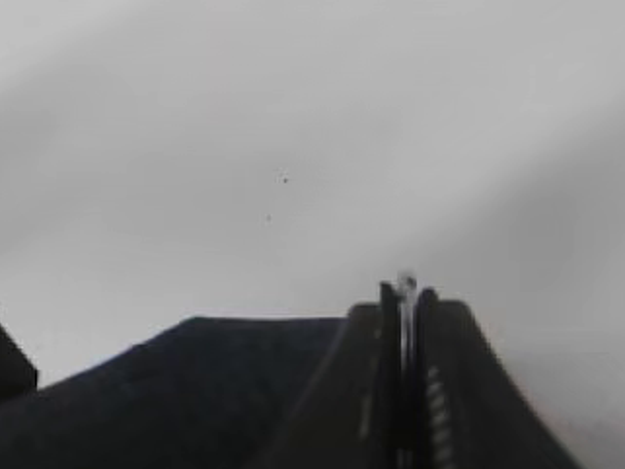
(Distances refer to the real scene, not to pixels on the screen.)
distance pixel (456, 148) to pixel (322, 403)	296 mm.
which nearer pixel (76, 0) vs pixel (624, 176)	Pixel (624, 176).
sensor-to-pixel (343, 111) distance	421 mm.
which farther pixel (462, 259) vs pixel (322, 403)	Pixel (462, 259).
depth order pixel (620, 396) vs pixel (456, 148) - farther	Pixel (456, 148).
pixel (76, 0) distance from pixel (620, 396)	408 mm.
